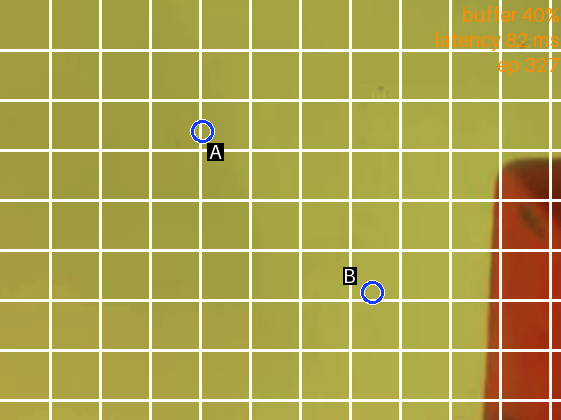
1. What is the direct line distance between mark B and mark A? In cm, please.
5.7
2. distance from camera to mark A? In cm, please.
30.1
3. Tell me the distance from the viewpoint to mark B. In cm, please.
30.1
